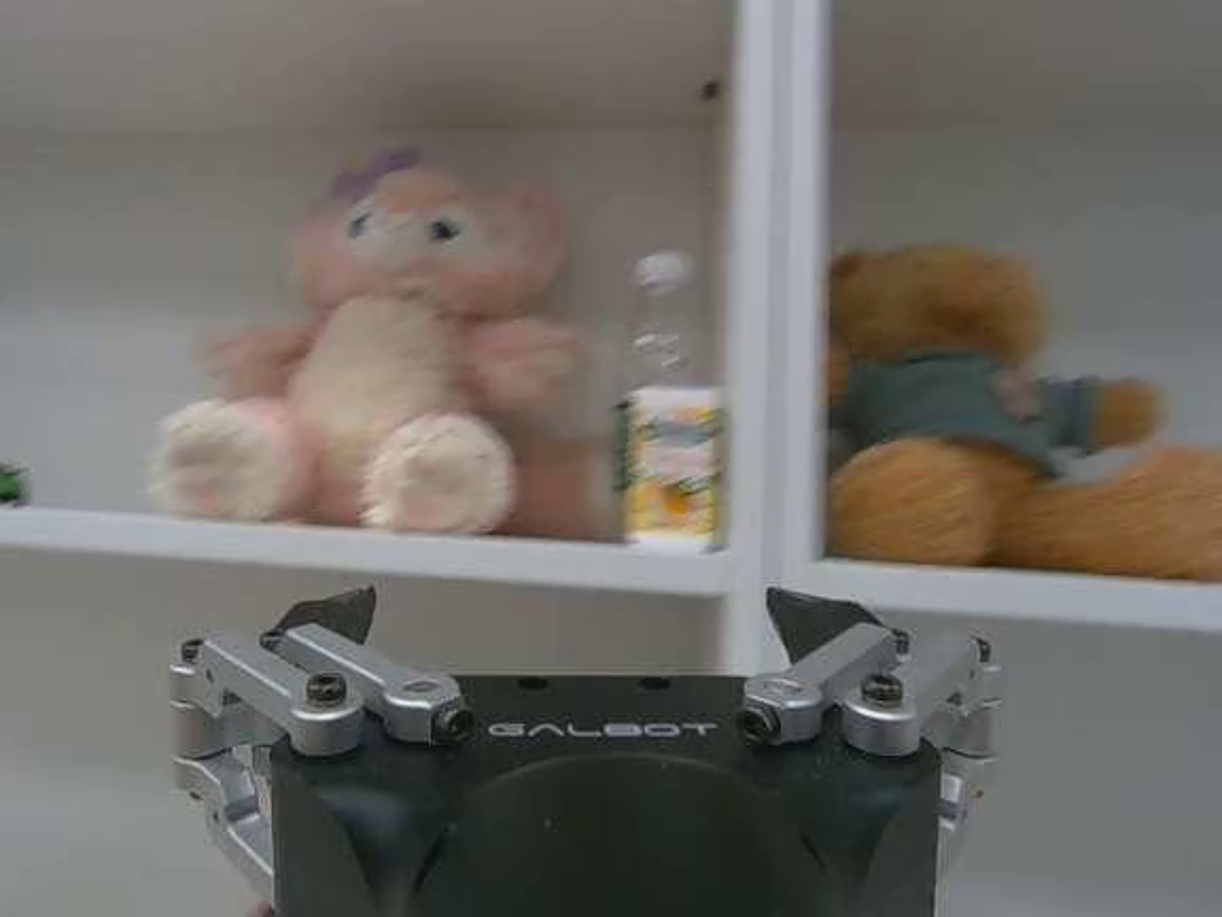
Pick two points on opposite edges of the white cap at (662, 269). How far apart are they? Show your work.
Physical size ≈ 3.3 cm
Opposite edges: (635, 269), (688, 269)
Size in the image = 688 - 635 = 53 px
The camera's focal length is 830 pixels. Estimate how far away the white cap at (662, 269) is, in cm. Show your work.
Depth = focal length * physical size / size in the image = 830 * 3.3 / 53 = 51.7 cm
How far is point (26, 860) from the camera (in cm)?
63.7
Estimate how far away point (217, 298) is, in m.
0.68
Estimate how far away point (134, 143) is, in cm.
70.9
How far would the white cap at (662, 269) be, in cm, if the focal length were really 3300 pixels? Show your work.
Depth = focal length * physical size / size in the image = 3300 * 3.3 / 53 = 205.5 cm
